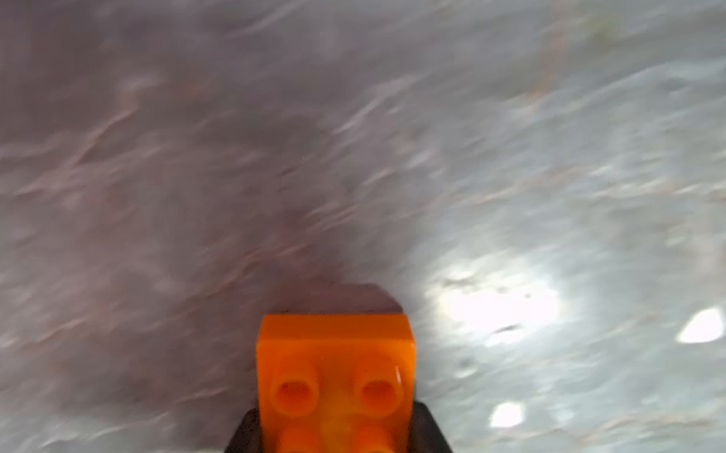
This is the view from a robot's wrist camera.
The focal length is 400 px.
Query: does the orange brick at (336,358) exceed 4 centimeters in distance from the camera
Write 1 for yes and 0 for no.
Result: 1
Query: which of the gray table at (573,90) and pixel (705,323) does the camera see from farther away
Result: pixel (705,323)
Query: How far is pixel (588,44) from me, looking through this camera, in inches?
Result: 3.0
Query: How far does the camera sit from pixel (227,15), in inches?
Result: 2.7
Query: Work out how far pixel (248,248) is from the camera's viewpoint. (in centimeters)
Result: 8.4
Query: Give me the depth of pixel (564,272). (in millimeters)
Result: 93
